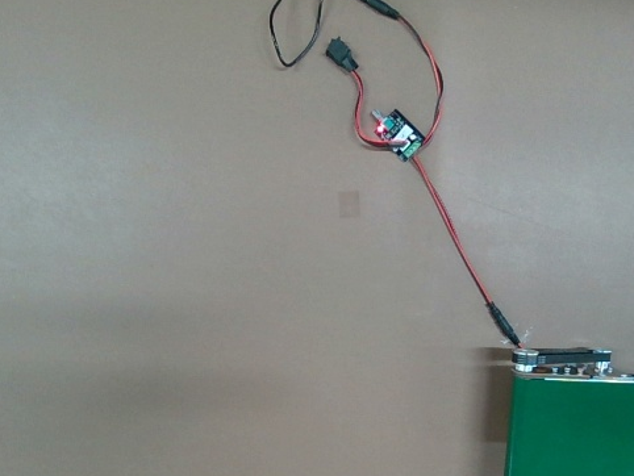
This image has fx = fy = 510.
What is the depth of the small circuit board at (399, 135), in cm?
57.1
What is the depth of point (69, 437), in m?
0.604
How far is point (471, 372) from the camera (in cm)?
61.2
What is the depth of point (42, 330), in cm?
58.8
